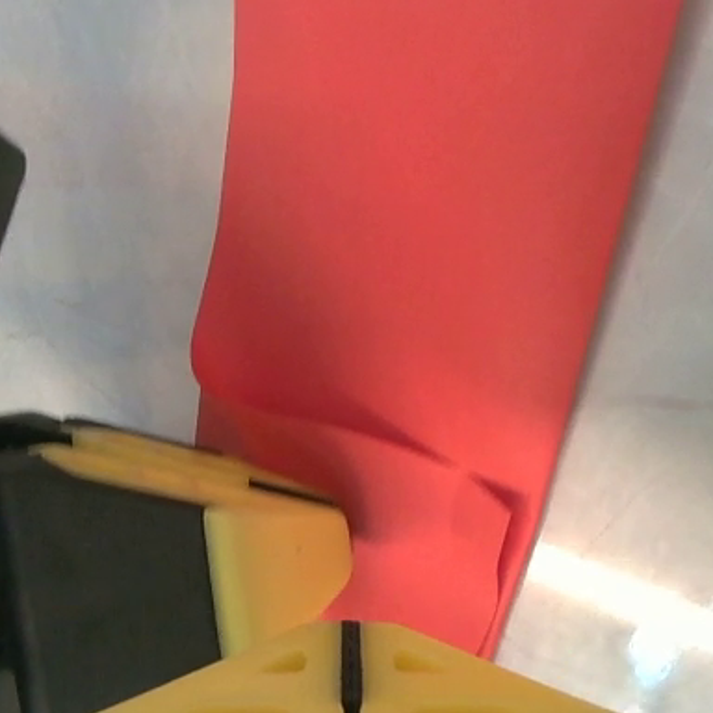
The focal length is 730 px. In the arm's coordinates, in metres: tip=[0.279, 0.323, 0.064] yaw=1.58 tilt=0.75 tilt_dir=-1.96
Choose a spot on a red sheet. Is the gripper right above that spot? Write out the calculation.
Red sheet: pixel (446, 93)
Going straight down, the gripper lands at: (542, 532)
Offset right in the picture ≈ -0.020 m
Offset up in the picture ≈ 0.078 m
Picture right, in the arm's axes = (cos(yaw), sin(yaw)) = (cos(1.58), sin(1.58)) = (-0.009, 1.000)
Picture up, in the arm's axes = (-sin(yaw), cos(yaw)) = (-1.000, -0.009)
Move = offset right · picture right + offset up · picture up = -0.020 · (-0.009, 1.000) + 0.078 · (-1.000, -0.009) = (-0.078, -0.021) m
New position = tip + move = (0.279, 0.323) + (-0.078, -0.021) = (0.201, 0.302) m
Length of the move = √((-0.078)² + (-0.021)²) = 0.081 m
Lined up (within 0.02 m)? 0.081 ≥ 0.02, so no
